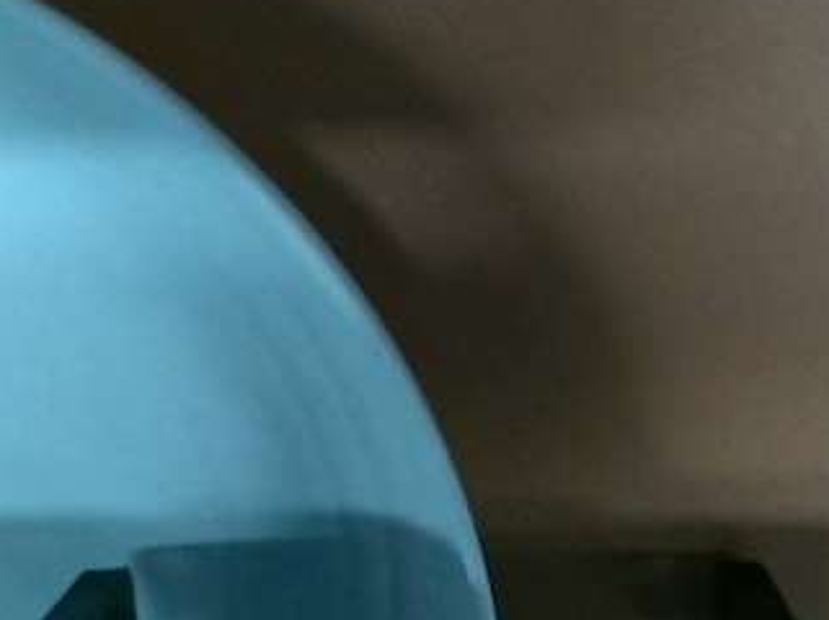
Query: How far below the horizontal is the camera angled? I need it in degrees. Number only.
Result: 66
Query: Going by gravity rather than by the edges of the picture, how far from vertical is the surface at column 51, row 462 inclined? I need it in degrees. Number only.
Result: 89
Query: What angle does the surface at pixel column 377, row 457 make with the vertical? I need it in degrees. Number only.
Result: 70
